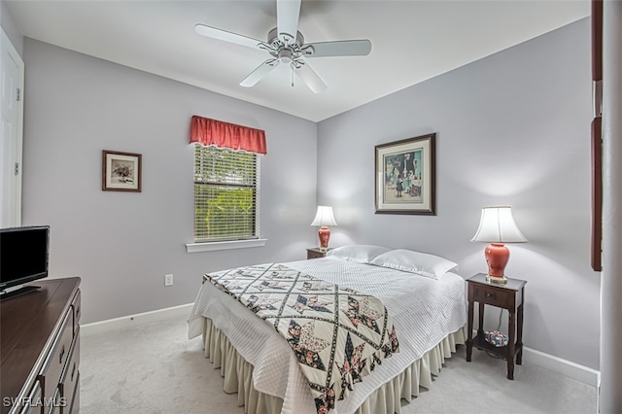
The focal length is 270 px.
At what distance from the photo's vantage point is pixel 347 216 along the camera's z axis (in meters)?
4.01

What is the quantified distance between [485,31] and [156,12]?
101 inches

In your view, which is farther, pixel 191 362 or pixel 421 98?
pixel 421 98

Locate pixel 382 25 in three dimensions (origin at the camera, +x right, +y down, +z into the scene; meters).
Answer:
(0.56, -1.43, 2.16)

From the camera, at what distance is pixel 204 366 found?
2.17 metres

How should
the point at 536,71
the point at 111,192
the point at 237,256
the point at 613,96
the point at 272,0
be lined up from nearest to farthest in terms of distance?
the point at 613,96
the point at 272,0
the point at 536,71
the point at 111,192
the point at 237,256

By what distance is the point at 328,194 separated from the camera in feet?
14.1

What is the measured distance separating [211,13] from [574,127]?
2.88 meters

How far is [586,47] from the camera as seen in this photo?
79.7 inches

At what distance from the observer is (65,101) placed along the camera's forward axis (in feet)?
8.34

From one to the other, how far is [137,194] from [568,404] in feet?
13.0

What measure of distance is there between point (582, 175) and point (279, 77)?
111 inches

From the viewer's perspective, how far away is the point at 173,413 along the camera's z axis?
1.68 m

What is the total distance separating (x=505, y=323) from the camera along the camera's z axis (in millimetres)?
2428

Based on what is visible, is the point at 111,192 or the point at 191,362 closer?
the point at 191,362

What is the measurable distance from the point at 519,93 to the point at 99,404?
12.8 feet

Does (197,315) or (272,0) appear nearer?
(272,0)

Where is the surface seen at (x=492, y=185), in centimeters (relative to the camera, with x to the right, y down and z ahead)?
(168, -20, 253)

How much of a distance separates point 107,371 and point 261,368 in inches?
60.8

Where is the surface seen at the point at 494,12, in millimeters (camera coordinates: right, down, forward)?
(1341, -1426, 2000)

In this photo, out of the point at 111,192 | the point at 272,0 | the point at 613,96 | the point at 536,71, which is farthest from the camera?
the point at 111,192

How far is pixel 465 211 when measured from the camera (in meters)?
2.71

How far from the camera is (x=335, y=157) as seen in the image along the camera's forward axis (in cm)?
420
